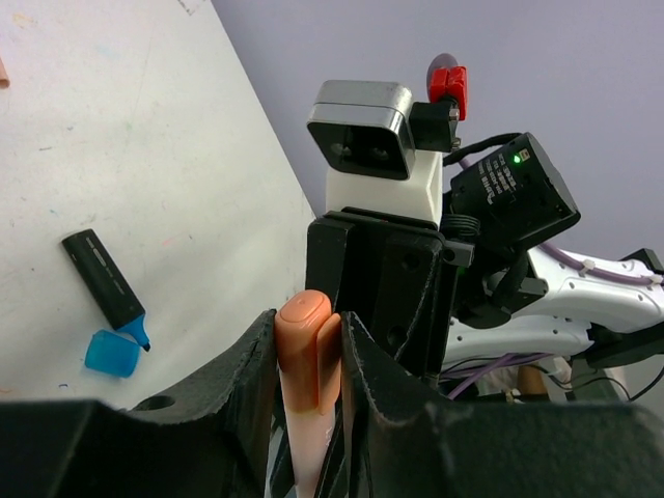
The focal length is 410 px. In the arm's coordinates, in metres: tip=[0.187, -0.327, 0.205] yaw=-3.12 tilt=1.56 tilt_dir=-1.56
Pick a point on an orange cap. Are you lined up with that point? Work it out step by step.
Orange cap: pixel (307, 331)
Where the gripper would land, going straight down: (16, 416)
Gap right in the picture ≈ -0.013 m, ignoring height (the point only appears right of the landing spot because of the viewpoint)
Gap up in the picture ≈ -0.014 m, ignoring height (the point only appears above the landing spot because of the viewpoint)
Picture right, in the arm's axes = (cos(yaw), sin(yaw)) = (cos(-3.12), sin(-3.12)) = (-1.000, -0.022)
Picture up, in the arm's axes = (-sin(yaw), cos(yaw)) = (0.022, -1.000)
Move = gap right × picture right + gap up × picture up = -0.013 × (-1.000, -0.022) + (-0.014) × (0.022, -1.000) = (0.013, 0.014) m
Goal = tip + move = (0.187, -0.327) + (0.013, 0.014) = (0.200, -0.313) m
Distance to move = √(0.013² + 0.014²) = 0.019 m
Lined up (within 0.02 m)? 0.019 < 0.02, so yes
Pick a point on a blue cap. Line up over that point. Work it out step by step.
Blue cap: pixel (111, 355)
Where the gripper would land, going straight down: (16, 416)
Gap right in the picture ≈ 0.033 m
Gap up in the picture ≈ 0.048 m
Picture right, in the arm's axes = (cos(yaw), sin(yaw)) = (cos(-3.12), sin(-3.12)) = (-1.000, -0.022)
Picture up, in the arm's axes = (-sin(yaw), cos(yaw)) = (0.022, -1.000)
Move = gap right × picture right + gap up × picture up = 0.033 × (-1.000, -0.022) + 0.048 × (0.022, -1.000) = (-0.032, -0.049) m
Goal = tip + move = (0.187, -0.327) + (-0.032, -0.049) = (0.155, -0.376) m
Distance to move = √((-0.032)² + (-0.049)²) = 0.059 m
Lined up already (within 0.02 m)? 0.059 ≥ 0.02, so no
